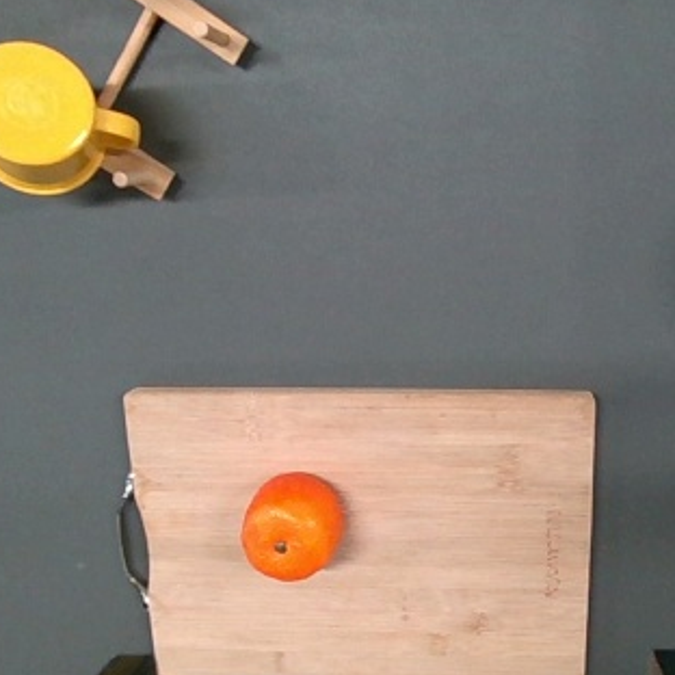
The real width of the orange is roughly 2.6 inches.
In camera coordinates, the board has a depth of 24.3 inches.
